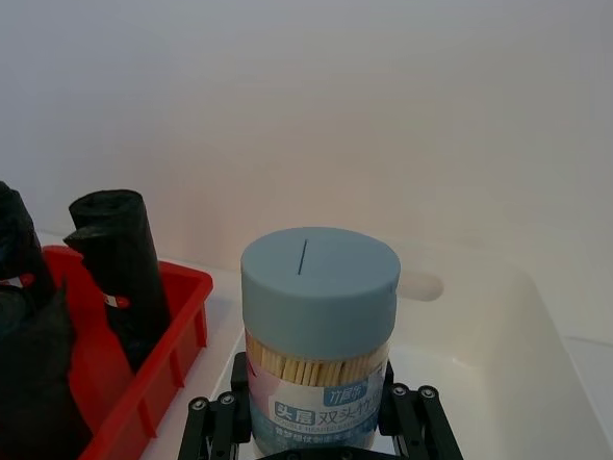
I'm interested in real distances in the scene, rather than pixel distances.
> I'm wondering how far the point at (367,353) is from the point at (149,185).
about 0.399 m
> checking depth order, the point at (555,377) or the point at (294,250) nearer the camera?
the point at (294,250)
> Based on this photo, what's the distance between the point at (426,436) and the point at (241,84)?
about 0.325 m
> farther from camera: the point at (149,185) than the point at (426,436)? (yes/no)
yes
